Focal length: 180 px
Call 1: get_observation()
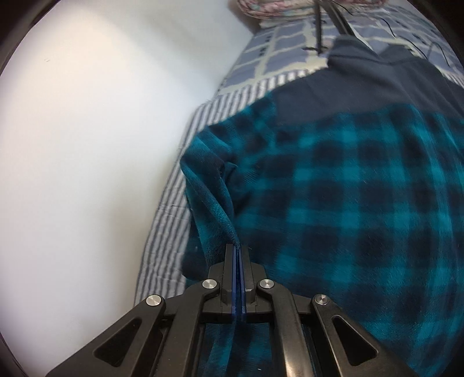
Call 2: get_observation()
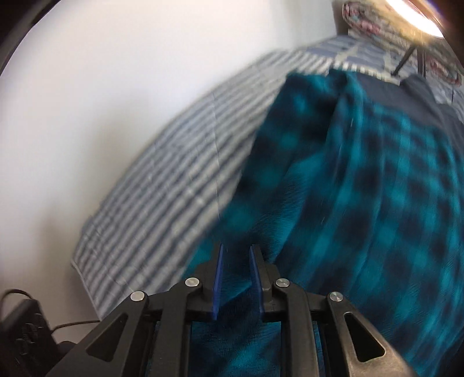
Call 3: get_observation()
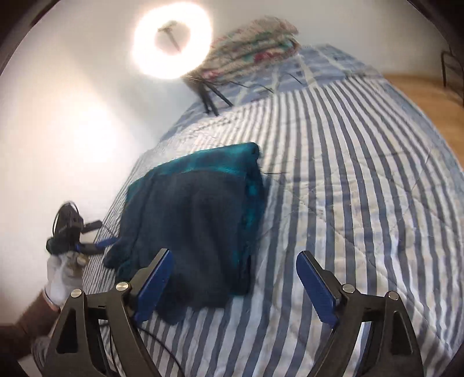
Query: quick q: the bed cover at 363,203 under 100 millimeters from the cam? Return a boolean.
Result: False
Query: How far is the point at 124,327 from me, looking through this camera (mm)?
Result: 40 millimeters
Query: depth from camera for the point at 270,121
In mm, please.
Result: 358 millimeters
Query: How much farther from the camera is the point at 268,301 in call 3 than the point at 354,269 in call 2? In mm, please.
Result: 56 millimeters
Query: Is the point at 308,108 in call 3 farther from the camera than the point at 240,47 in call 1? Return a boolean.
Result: False
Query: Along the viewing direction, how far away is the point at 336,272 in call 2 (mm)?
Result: 123 millimeters
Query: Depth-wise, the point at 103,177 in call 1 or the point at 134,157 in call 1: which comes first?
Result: The point at 103,177 in call 1
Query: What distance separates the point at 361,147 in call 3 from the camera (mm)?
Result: 208 millimeters
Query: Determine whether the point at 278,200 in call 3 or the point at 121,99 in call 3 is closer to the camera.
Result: The point at 278,200 in call 3
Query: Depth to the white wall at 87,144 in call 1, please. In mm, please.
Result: 234 millimeters
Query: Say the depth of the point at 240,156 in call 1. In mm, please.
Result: 226 millimeters
